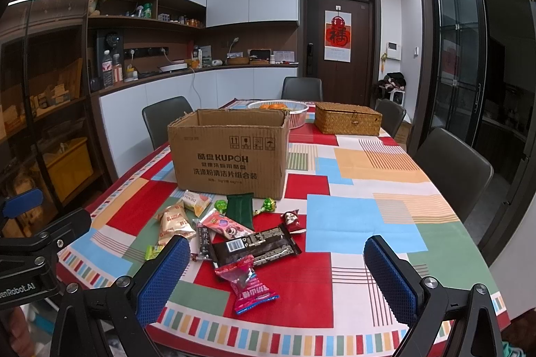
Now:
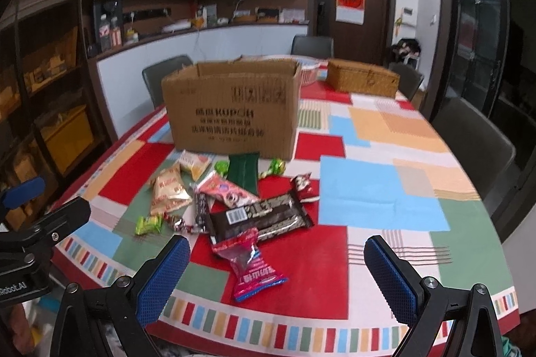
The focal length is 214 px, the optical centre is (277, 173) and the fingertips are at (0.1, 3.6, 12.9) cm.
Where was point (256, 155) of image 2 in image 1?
[251, 195]
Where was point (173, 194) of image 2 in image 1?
[179, 227]
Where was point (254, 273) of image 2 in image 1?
[251, 290]
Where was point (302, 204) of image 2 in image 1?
[291, 236]
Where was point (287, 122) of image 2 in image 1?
[277, 167]
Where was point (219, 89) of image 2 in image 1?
[219, 137]
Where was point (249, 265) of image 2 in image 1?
[247, 284]
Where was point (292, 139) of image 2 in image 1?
[281, 181]
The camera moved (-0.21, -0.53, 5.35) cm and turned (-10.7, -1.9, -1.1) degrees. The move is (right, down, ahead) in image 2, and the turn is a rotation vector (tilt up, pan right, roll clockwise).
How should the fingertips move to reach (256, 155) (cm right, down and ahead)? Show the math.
Match in image 1: (251, 195)
Lens distortion: small
With the camera's turn undone = (251, 195) rotated by (10.7, 1.9, 1.1) degrees = (258, 154)
Shift in x = 258 - 256 = 2 px, too small to triangulate
Depth ≈ 35.3 cm
Right of the camera = (x - centre x) * depth / focal length = (256 - 277) * 35.3 / 214 = -3.5 cm
Down from the camera = (y - centre y) * depth / focal length = (155 - 173) * 35.3 / 214 = -3.0 cm
From the fingertips = (right, down, depth) - fingertips = (-3.5, -3.0, 35.3) - (0.1, 3.6, 12.9) = (-3.6, -6.6, 22.4) cm
Would closing now pinch that exact spot? no
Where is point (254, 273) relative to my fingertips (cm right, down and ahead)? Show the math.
Match in image 1: (251, 290)
Lens distortion: too large to triangulate
Depth ≈ 19.8 cm
Right of the camera ≈ -2.3 cm
Down from the camera ≈ 10.1 cm
From the fingertips = (right, down, depth) - fingertips = (-2.3, 10.1, 19.8) - (0.1, 3.6, 12.9) = (-2.4, 6.5, 6.9) cm
Would closing now pinch that exact spot? no
